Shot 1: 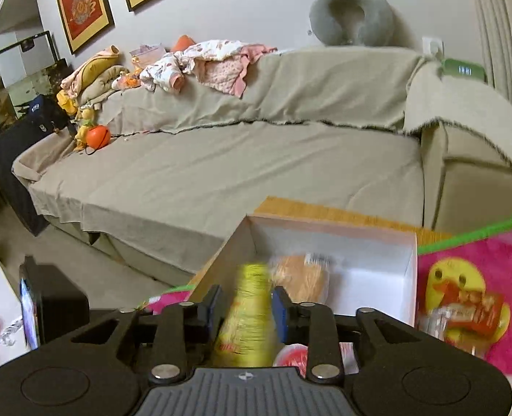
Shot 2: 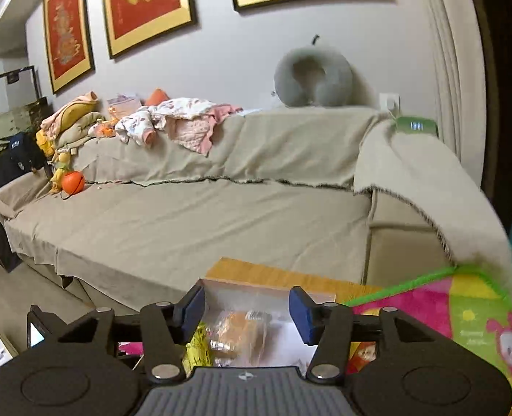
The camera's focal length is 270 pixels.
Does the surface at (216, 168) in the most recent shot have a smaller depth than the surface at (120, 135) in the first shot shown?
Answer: yes
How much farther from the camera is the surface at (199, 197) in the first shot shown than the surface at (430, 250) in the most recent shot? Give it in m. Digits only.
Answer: 0.33
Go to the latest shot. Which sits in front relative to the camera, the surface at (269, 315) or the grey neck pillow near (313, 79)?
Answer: surface at (269, 315)
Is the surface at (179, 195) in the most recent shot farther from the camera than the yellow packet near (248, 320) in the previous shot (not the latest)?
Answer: yes
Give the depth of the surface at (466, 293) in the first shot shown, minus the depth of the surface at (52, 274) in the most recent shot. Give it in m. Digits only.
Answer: -0.92
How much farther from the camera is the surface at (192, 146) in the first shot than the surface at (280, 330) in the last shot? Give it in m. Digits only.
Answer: 0.59
